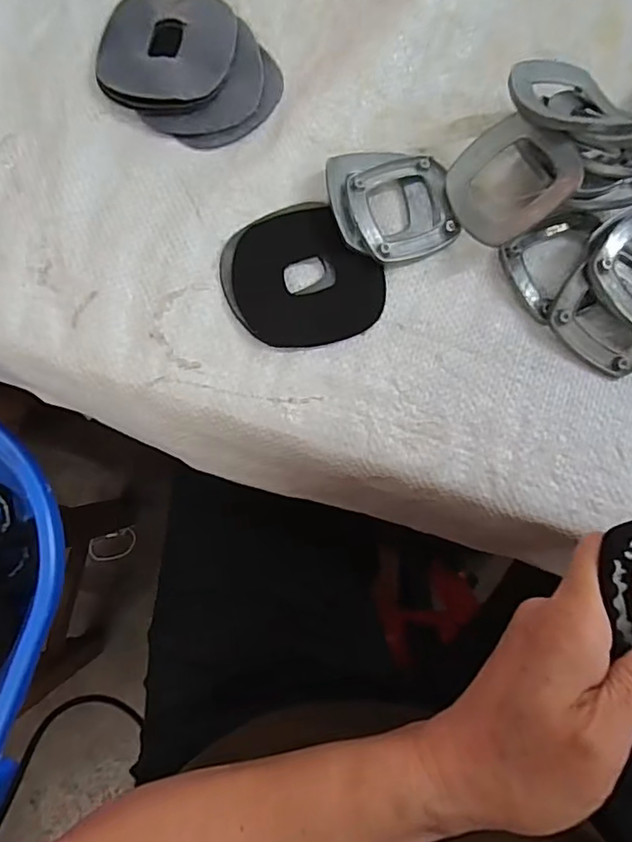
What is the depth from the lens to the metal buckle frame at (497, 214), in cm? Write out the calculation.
Edge pixels: (459, 226), (569, 140)
Physical size parallel to the image plane: about 7.2 cm
Size in pixels = sqrt((569 - 459)^2 + (226 - 140)^2) = 140 px
Focal length: about 550 px
Depth = focal length * physical size / size in pixels = 550 * 7.2 / 140 = 28.3 cm
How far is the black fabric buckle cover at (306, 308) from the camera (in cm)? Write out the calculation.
Edge pixels: (229, 277), (385, 277)
Physical size parallel to the image plane: about 8.6 cm
Size in pixels = 385 - 229 = 156 px
Depth = focal length * physical size / size in pixels = 550 * 8.6 / 156 = 30.3 cm
